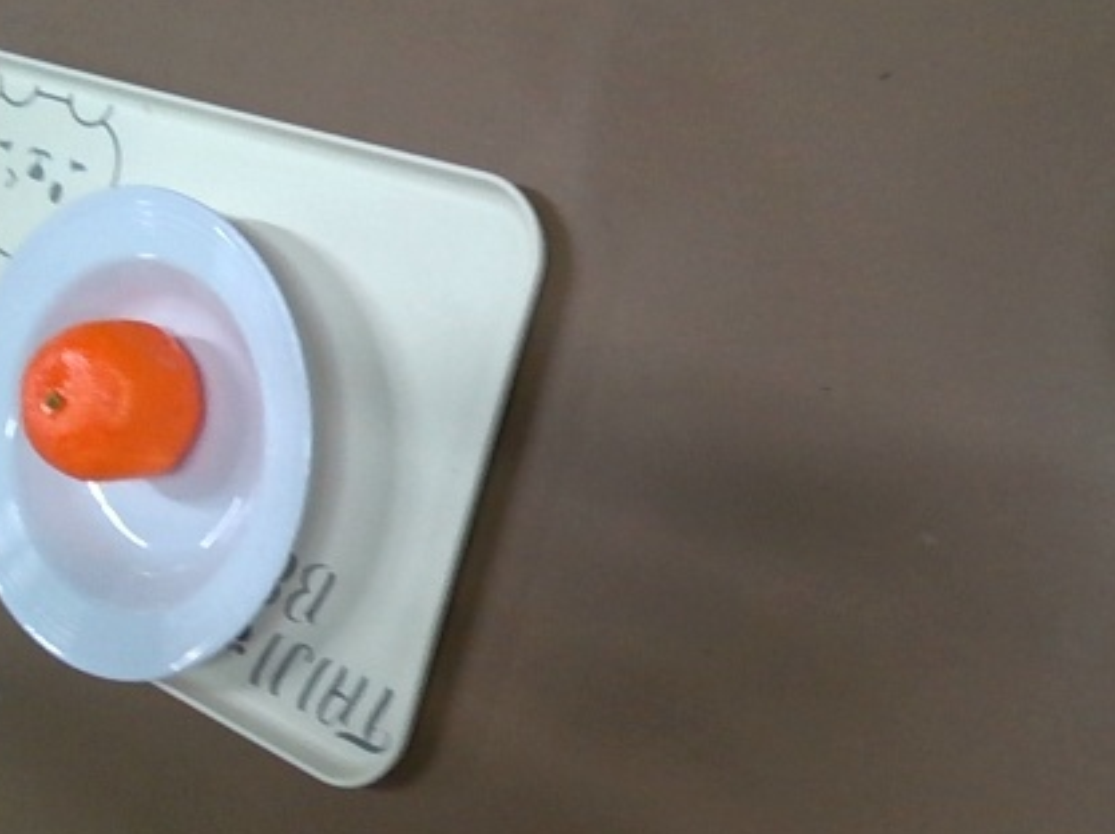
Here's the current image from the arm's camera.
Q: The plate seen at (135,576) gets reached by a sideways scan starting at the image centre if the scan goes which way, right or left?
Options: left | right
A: left
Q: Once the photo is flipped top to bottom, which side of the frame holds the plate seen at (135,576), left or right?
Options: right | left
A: left
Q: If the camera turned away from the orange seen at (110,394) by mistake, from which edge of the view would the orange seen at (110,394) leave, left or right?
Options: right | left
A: left
